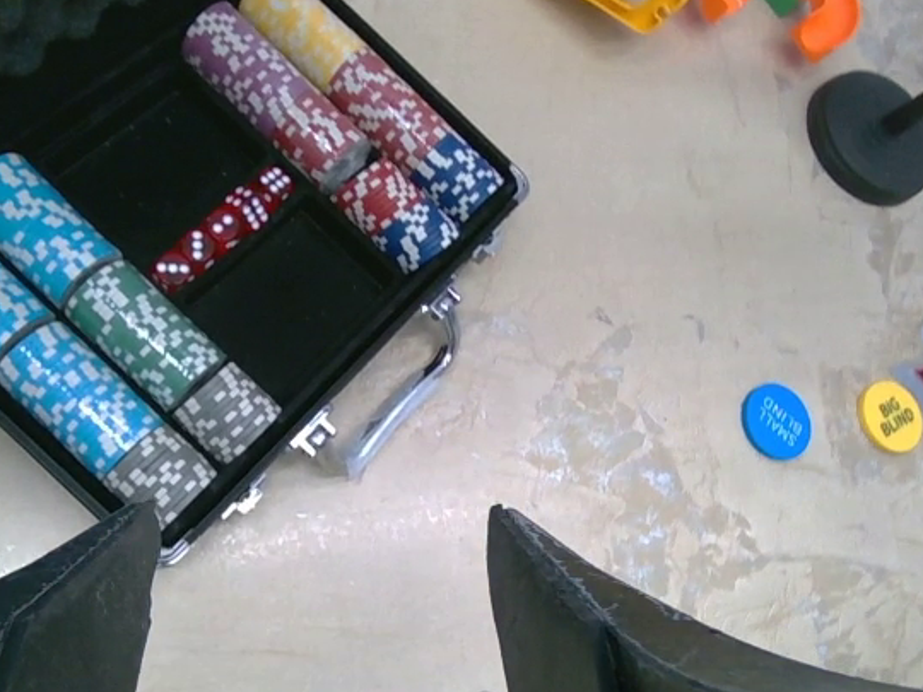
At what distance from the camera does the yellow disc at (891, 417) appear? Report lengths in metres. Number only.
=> 0.497
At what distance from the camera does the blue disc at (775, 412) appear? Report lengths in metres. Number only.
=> 0.472
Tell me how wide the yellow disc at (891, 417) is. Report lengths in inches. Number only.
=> 2.0
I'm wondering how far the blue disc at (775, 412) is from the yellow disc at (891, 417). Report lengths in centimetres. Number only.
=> 9.8
